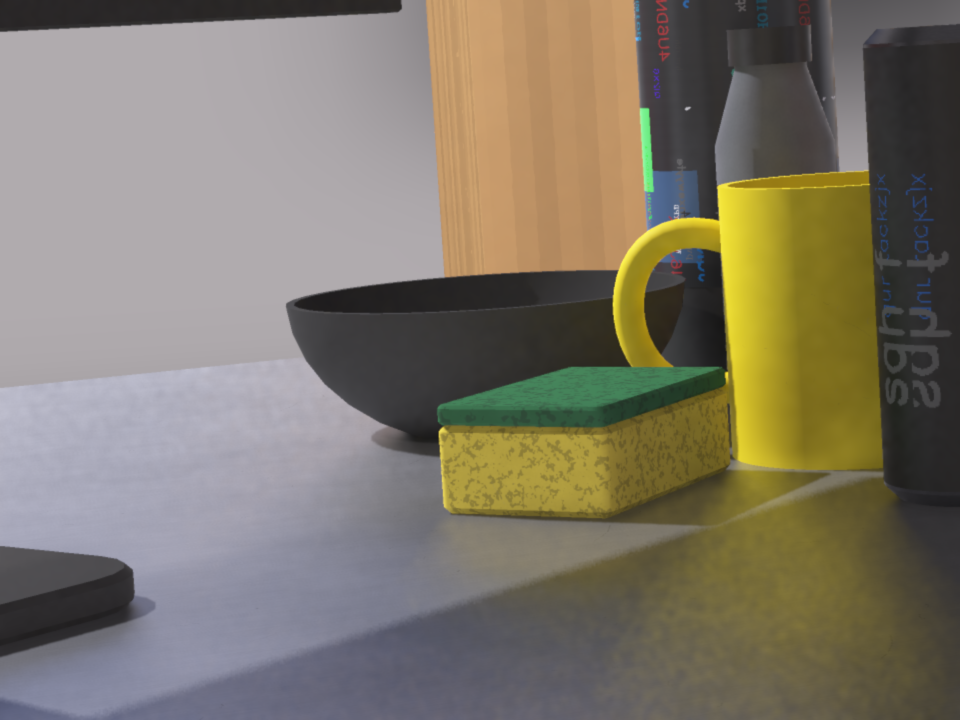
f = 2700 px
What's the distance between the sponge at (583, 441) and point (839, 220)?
roughly 11.5 centimetres

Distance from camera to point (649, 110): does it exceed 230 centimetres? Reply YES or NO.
NO

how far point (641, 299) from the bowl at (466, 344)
roughly 6.6 centimetres

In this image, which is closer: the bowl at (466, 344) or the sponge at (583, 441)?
the sponge

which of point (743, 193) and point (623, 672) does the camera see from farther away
point (743, 193)

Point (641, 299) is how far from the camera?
roughly 87.8 centimetres

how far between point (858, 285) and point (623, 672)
roughly 26.9 centimetres

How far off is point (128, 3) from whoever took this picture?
roughly 78.9 centimetres

